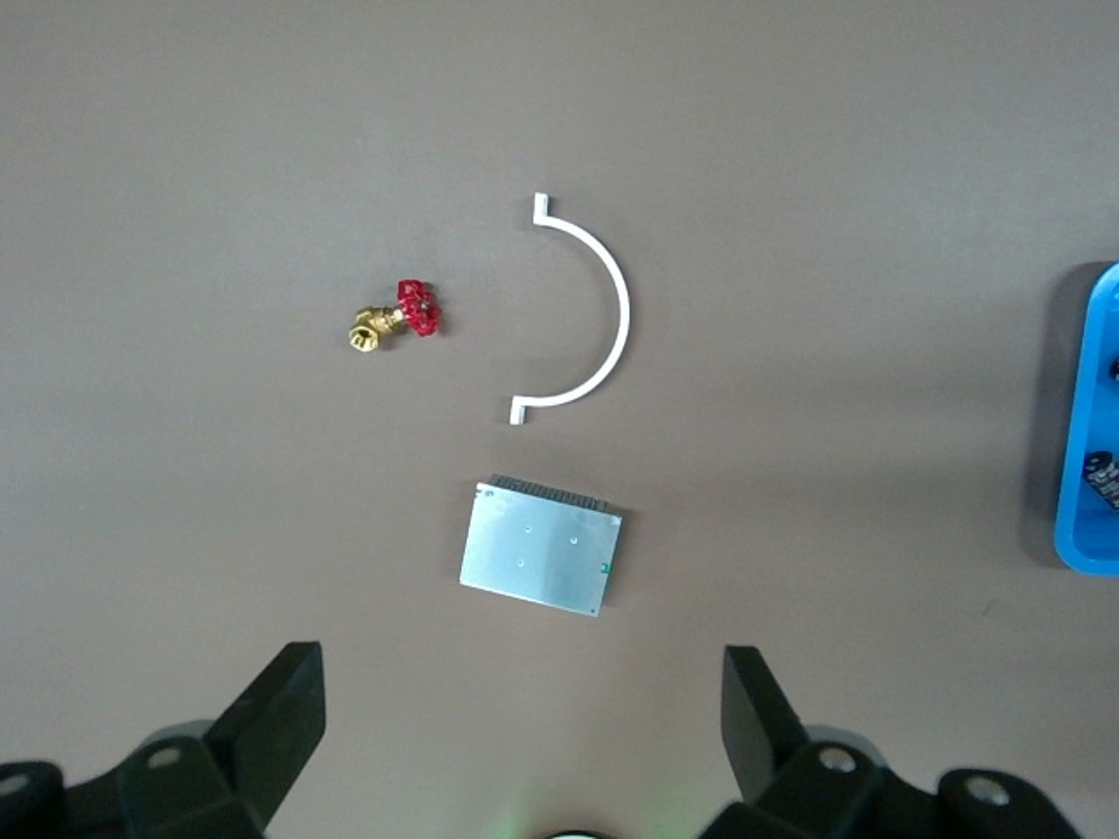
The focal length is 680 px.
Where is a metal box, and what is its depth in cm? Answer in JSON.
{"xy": [542, 542], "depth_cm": 60.3}
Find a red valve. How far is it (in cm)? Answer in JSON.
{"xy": [413, 296], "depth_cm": 57.1}
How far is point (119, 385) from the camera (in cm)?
64.9
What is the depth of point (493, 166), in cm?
58.1
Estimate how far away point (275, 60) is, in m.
0.580
